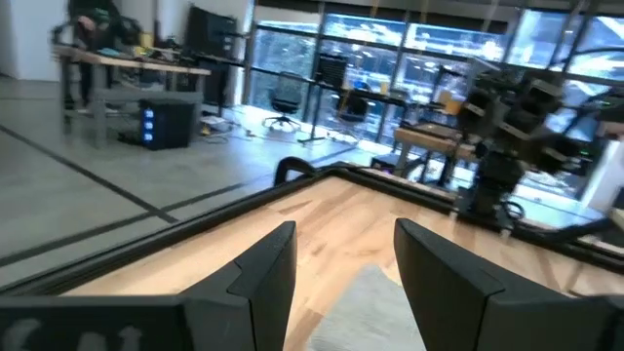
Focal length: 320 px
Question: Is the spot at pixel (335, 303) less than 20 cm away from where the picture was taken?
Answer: no

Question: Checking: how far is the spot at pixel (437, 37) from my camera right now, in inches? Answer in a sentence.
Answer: The estimated depth of the spot at pixel (437, 37) from the camera is 151.0 in.

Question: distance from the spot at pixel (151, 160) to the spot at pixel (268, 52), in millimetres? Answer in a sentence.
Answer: The 3D distance between the spot at pixel (151, 160) and the spot at pixel (268, 52) comes to 2859 mm.

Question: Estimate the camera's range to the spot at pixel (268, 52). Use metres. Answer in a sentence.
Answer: Along the camera's viewing axis, the spot at pixel (268, 52) is 4.785 m out.

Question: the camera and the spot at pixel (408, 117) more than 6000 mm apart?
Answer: no

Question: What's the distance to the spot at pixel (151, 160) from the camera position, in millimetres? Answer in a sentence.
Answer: The distance from the camera to the spot at pixel (151, 160) is 2639 mm.

